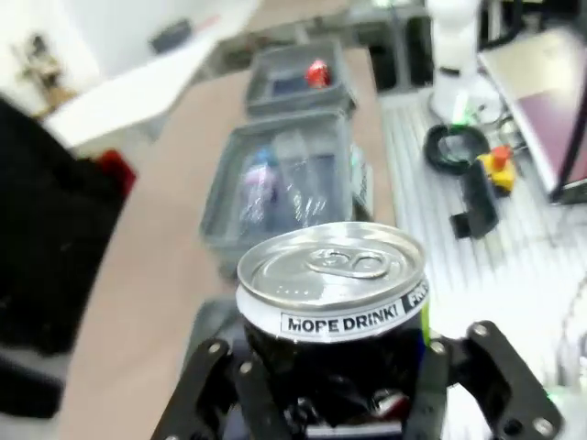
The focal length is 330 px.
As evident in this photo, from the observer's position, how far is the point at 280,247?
0.405 feet

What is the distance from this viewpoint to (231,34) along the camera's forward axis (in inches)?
60.85

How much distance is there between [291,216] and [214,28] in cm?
170.3

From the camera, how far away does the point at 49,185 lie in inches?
24.06

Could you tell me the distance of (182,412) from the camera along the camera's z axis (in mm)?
81

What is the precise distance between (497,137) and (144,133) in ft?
3.536

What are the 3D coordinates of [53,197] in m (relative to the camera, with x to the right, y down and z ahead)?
(-0.550, -0.063, 0.620)

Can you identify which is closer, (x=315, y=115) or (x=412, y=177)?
(x=315, y=115)

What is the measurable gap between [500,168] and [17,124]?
103.0cm

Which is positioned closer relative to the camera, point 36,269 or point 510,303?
point 510,303

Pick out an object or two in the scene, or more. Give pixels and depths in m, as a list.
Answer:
- black can (332, 302): 0.088 m

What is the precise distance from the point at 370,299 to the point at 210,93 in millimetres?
969

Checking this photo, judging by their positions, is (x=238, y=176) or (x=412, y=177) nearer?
(x=238, y=176)

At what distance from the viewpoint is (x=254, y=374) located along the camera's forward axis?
9.7cm

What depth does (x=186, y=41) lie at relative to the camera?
1704mm

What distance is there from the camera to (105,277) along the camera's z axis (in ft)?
1.949

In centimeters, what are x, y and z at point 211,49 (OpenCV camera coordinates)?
(-34.9, -74.3, 124.7)

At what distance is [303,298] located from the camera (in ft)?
0.303
